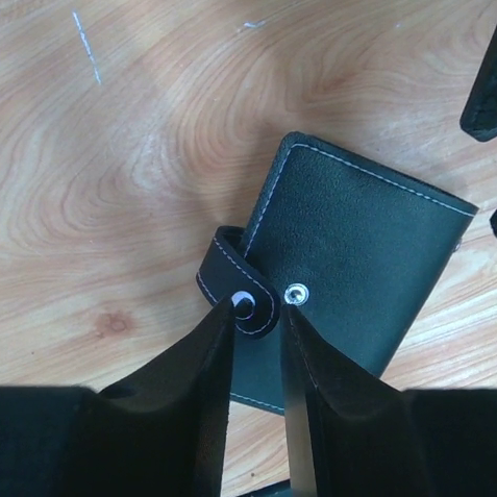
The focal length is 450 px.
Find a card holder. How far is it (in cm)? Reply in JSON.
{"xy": [341, 250], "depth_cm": 16.1}
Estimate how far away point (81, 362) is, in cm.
19.3
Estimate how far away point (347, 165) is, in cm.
15.0
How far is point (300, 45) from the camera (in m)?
0.15
